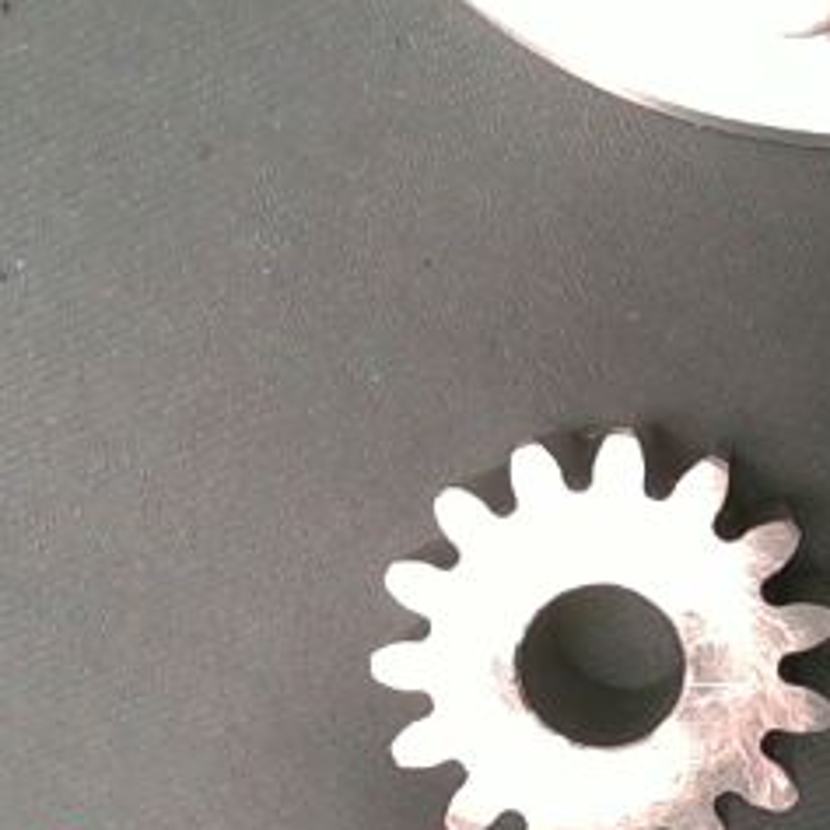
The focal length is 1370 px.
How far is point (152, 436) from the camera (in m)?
0.146
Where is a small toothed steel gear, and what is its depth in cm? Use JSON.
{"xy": [569, 537], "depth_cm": 11.9}
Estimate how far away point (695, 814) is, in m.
0.122
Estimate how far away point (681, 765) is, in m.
0.122
